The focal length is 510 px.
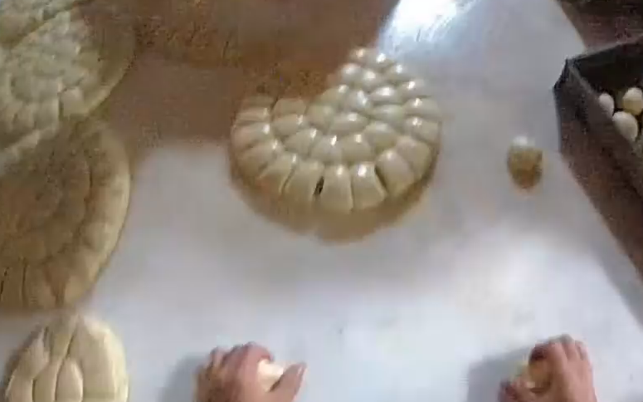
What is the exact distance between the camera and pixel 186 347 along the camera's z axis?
0.554 metres

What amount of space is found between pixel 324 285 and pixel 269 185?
13.8cm

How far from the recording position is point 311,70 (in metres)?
0.684

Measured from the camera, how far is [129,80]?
70.4 centimetres

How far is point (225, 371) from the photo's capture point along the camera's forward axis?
49.1 cm

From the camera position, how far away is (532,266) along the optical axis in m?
0.566

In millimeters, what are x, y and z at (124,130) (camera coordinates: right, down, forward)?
(-272, -103, 664)

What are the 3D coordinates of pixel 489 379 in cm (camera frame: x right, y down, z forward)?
(18.0, 19.2, 50.7)

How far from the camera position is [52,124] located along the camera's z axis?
67.3 cm

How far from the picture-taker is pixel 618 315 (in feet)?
1.752

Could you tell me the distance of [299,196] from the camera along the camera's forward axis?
1.960ft

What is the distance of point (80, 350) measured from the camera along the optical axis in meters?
0.519

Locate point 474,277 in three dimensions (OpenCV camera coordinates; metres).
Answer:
(0.174, 0.086, 0.561)
